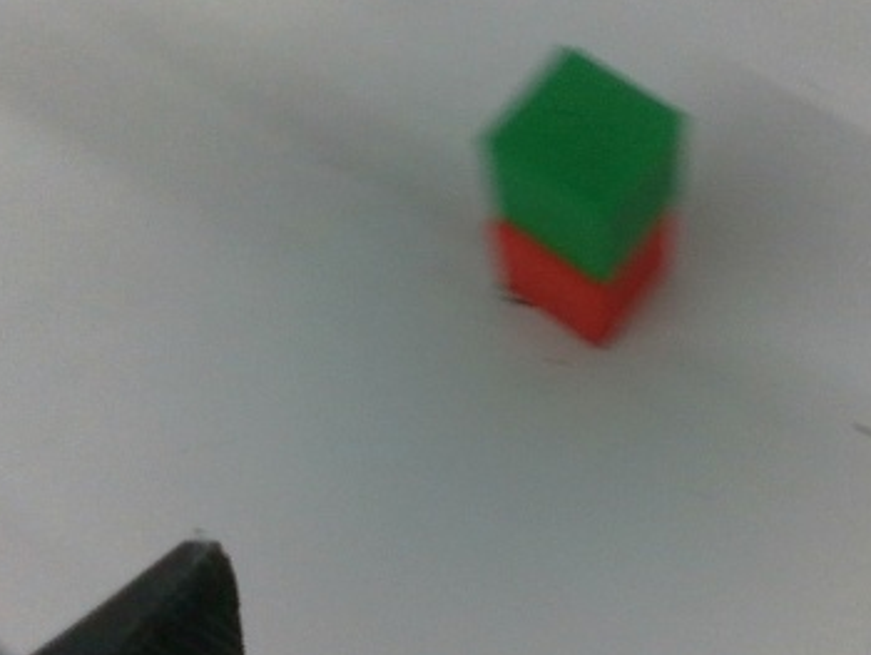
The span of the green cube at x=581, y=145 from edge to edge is 65 millimetres.
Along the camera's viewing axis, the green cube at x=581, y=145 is 373 millimetres out.
